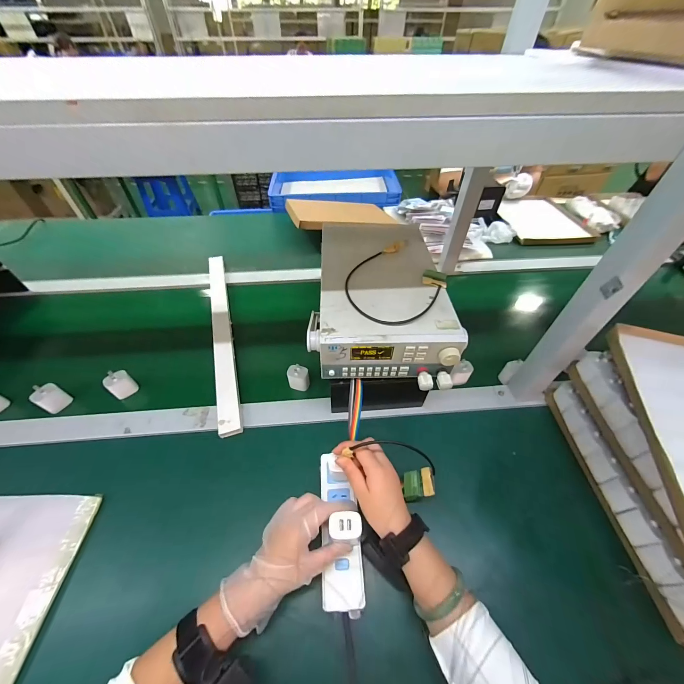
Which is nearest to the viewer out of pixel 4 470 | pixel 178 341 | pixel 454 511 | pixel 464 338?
pixel 464 338

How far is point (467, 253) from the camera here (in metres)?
0.90

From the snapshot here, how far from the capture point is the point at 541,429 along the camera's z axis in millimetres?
529

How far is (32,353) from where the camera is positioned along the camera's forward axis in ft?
2.36

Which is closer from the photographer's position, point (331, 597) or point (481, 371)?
point (331, 597)

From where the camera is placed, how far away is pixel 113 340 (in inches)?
35.56

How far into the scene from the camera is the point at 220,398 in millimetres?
552

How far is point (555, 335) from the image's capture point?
0.46 metres

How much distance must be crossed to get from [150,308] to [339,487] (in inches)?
35.75

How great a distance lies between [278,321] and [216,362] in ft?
0.88

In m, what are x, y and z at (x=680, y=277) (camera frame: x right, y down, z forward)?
(1.041, -0.200, 0.884)

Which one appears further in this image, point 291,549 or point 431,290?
point 431,290

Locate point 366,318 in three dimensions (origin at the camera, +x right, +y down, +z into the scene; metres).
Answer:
(0.038, -0.036, 0.440)

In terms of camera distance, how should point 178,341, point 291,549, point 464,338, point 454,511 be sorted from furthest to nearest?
point 178,341 > point 454,511 > point 464,338 > point 291,549

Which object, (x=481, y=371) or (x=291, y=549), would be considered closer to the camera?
(x=291, y=549)

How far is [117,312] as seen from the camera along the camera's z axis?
0.88 m

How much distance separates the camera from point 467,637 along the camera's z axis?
1.021 feet

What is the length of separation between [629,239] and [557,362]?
204 millimetres

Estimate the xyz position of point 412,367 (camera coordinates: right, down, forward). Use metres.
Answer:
(0.112, 0.041, 0.455)

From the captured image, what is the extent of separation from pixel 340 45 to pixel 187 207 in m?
1.61

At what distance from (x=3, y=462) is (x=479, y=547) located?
0.81 meters

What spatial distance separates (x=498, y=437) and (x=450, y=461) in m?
0.09

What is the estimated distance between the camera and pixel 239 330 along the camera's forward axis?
81.9 cm
